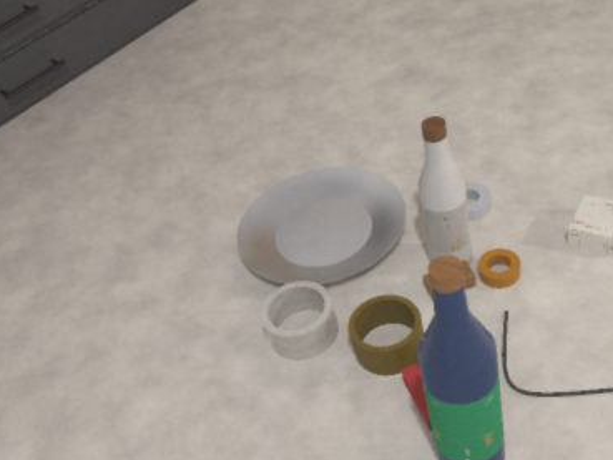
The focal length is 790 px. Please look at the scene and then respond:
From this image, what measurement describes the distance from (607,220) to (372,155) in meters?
0.410

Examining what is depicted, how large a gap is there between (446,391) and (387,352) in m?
0.210

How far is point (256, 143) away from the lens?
1.403 metres

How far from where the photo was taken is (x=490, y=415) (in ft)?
2.540

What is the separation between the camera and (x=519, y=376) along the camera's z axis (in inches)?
36.70

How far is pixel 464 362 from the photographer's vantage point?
2.351 feet

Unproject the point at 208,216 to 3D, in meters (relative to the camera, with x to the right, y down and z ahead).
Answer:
(-0.156, -0.021, 1.283)

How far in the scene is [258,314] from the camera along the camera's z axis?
1.101m

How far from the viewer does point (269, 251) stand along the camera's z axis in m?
1.179

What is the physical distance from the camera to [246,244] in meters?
1.183

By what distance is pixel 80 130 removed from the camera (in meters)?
1.559

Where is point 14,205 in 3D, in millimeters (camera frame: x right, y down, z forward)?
(-506, -43, 1422)

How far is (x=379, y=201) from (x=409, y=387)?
35.5cm

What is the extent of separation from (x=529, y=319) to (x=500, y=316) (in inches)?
1.42

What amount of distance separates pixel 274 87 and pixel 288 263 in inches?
19.33

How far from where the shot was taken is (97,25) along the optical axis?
169.6 cm

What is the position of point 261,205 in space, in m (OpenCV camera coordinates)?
(-0.069, -0.039, 1.244)
